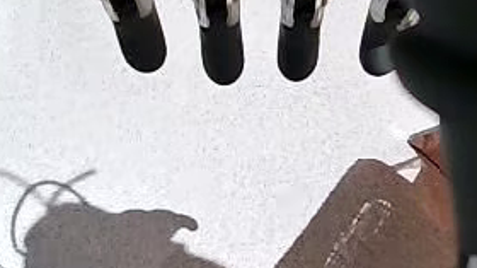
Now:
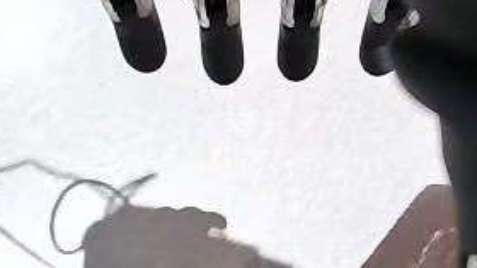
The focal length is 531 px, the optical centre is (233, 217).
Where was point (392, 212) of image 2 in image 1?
[321, 185]
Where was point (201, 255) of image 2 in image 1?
[136, 232]
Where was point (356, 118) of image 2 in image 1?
[285, 95]
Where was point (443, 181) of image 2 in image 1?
[369, 155]
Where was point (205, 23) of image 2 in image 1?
on the gripper
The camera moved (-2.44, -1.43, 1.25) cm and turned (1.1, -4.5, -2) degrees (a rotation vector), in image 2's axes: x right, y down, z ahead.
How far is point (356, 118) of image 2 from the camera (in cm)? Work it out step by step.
In image 1: (285, 95)
Lens distortion: small
With the camera's turn undone = (285, 95) rotated by (-1.1, 4.5, 2) degrees = (331, 107)
Disparity in x = 331 - 356 = -25 px
Pixels from centre = 331 - 233 = 98 px
Depth = (focal length * move right - pixels from centre * move ahead) / disparity = (531 * (-2.44) - 98 * 1.25) / (-25) = (-1295.64 - 122.5) / (-25) = -1418.14 / (-25) = 56.7 cm
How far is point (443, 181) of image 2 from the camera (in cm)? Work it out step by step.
In image 1: (369, 155)
Lens distortion: small
With the camera's turn undone = (369, 155) rotated by (-1.1, 4.5, 2) degrees = (416, 170)
Disparity in x = 416 - 443 = -27 px
Pixels from centre = 416 - 233 = 183 px
Depth = (focal length * move right - pixels from centre * move ahead) / disparity = (531 * (-2.44) - 183 * 1.25) / (-27) = (-1295.64 - 228.75) / (-27) = -1524.39 / (-27) = 56.5 cm
